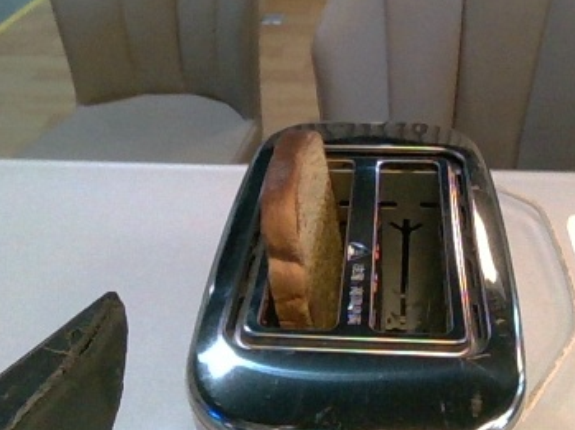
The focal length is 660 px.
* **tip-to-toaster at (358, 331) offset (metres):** left by 0.001 / down by 0.141 / forward by 0.146
